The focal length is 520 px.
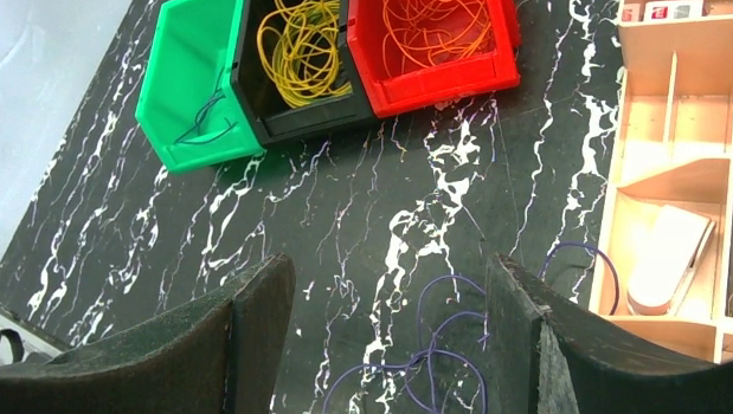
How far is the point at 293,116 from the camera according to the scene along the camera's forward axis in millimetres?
455

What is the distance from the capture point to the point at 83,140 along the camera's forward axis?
71.8 cm

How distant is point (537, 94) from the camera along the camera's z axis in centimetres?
39.0

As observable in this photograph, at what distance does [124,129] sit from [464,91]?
47.7 centimetres

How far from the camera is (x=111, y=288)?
57.4cm

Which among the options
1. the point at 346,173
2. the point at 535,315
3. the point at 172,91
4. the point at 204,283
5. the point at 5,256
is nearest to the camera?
the point at 535,315

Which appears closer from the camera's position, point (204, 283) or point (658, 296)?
point (658, 296)

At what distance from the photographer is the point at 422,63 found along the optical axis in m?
0.451

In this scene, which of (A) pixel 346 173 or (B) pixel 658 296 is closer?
(B) pixel 658 296

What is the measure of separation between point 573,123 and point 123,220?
0.496 metres

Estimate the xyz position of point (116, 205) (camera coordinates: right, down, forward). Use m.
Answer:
(-0.290, -0.002, 0.625)

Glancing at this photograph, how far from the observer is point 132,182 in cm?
62.4

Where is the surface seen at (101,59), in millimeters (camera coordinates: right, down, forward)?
(-383, -214, 776)

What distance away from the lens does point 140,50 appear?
2.383 feet

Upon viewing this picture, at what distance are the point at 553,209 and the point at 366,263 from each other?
0.153 m

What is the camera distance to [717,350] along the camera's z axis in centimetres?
20.3

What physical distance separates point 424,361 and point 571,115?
0.210m

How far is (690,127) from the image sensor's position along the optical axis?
1.017 feet

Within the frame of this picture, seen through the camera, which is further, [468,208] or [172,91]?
[172,91]

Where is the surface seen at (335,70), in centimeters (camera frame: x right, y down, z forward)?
(-2.8, -13.0, 49.1)

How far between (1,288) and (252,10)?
500mm

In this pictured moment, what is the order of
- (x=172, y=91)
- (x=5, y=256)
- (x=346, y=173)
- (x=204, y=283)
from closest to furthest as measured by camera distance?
(x=346, y=173) → (x=204, y=283) → (x=172, y=91) → (x=5, y=256)

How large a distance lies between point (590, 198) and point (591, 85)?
3.55 inches
